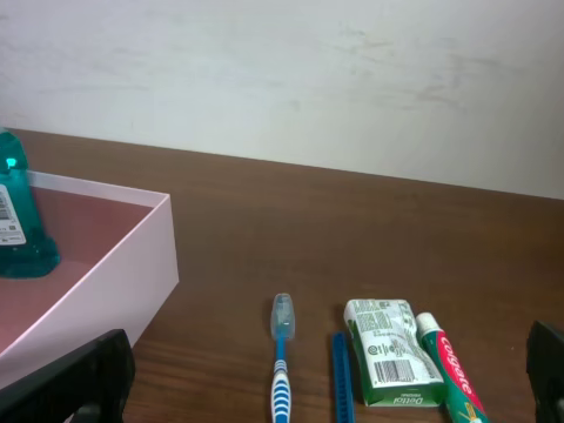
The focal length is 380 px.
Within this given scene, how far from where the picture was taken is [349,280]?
38.0 cm

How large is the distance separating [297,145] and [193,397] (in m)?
0.43

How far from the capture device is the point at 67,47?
0.60 metres

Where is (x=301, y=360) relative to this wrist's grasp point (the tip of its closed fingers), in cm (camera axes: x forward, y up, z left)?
(19.9, -8.0, -0.7)

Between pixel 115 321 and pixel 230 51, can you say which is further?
pixel 230 51

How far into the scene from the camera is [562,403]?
0.249 feet

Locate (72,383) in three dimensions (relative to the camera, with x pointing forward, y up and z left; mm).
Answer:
(76, -33, 40)

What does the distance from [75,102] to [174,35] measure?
0.687 feet

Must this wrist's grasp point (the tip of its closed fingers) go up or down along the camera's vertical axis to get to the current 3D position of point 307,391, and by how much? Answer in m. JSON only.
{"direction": "down", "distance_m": 0.094}

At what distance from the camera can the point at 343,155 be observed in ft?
1.99

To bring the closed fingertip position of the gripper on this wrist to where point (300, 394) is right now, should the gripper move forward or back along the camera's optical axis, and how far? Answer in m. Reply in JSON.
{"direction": "forward", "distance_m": 0.174}

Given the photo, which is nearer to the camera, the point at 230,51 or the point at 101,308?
the point at 101,308

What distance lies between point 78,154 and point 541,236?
678 mm

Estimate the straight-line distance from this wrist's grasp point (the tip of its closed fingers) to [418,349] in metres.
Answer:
0.21

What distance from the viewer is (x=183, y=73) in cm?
58.6

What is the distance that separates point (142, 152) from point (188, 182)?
13.4cm

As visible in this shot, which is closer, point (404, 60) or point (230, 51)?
point (404, 60)

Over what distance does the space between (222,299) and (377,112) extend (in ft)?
1.21

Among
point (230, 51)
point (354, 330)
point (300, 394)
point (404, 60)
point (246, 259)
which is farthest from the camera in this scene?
point (230, 51)

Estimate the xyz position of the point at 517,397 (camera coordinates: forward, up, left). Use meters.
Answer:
(0.270, -0.140, -0.177)

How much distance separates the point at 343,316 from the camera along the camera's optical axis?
33.5 centimetres

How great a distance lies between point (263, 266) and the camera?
15.53 inches

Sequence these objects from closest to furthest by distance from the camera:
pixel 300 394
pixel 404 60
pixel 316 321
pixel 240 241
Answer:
pixel 300 394 → pixel 316 321 → pixel 240 241 → pixel 404 60

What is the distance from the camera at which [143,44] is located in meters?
0.57

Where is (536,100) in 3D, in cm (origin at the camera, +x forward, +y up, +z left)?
(51.1, 15.9, -36.4)

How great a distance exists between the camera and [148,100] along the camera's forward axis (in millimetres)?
617

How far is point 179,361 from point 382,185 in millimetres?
403
